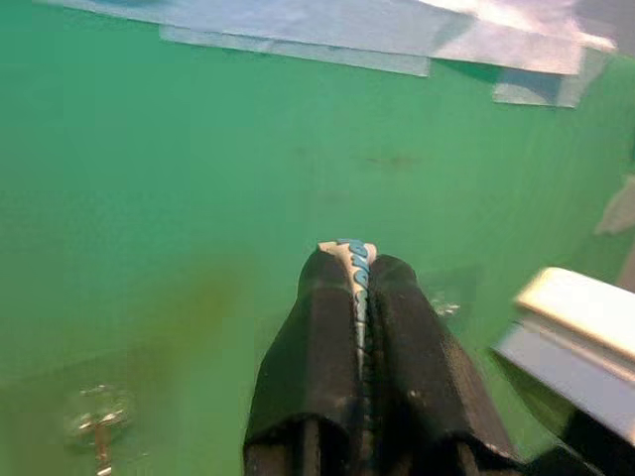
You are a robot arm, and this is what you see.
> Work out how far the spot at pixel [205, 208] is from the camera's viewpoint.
0.150 meters
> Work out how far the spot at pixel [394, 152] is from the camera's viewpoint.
0.183 meters
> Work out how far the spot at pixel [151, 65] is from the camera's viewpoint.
0.124 meters
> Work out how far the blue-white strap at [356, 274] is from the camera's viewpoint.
0.086 meters
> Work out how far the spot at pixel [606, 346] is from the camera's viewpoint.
0.082 meters
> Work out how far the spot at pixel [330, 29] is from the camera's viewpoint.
0.146 meters
